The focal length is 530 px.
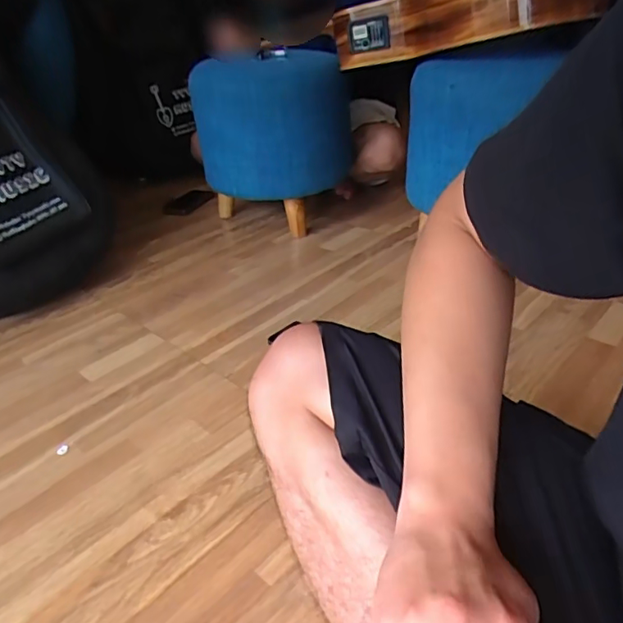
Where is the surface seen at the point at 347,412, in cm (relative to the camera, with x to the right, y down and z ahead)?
(2.8, 7.9, 41.4)

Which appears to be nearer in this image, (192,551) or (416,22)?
(192,551)

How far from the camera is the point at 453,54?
919 mm

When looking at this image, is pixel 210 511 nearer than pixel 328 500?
No

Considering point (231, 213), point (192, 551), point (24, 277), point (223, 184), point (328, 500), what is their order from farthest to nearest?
point (231, 213)
point (223, 184)
point (24, 277)
point (192, 551)
point (328, 500)

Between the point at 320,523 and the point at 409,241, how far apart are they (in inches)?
35.78

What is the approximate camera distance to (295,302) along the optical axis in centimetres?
102.8

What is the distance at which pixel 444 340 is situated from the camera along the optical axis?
389mm

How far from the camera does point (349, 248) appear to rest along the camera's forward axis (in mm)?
1224

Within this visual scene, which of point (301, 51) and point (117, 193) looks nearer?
point (301, 51)

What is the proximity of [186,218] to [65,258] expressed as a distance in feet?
1.348

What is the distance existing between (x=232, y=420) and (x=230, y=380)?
3.65 inches

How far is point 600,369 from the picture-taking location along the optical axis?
811 mm

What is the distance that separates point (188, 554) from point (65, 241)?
0.707 m

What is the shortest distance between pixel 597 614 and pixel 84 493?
0.573 meters

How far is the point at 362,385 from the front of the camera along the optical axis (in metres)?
0.432

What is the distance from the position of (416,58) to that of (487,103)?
20.8 centimetres

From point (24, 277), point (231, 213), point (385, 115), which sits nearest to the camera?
point (24, 277)

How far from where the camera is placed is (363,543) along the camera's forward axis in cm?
39.0

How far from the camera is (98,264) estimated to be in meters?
1.108

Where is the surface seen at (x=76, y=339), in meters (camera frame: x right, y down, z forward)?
(-0.418, 0.050, 0.951)

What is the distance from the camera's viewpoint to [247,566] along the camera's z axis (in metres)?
0.571

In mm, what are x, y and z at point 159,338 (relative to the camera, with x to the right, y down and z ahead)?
(-270, 47, 947)
